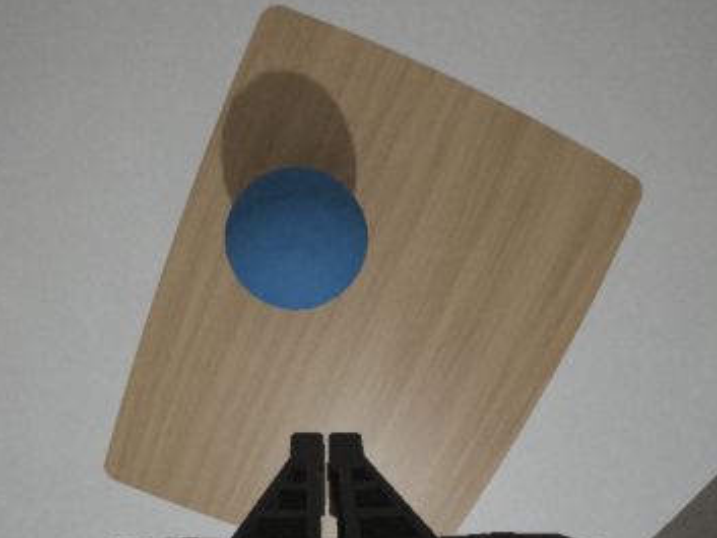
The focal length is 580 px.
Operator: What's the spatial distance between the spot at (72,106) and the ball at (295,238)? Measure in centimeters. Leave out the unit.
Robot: 15.3
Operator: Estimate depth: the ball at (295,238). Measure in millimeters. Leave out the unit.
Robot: 234
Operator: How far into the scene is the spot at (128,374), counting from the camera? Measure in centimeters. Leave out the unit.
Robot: 31.4
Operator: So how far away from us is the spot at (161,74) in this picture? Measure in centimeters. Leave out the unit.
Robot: 27.5
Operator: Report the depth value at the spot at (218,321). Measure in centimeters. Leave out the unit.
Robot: 30.9
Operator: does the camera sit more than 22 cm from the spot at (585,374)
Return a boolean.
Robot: true
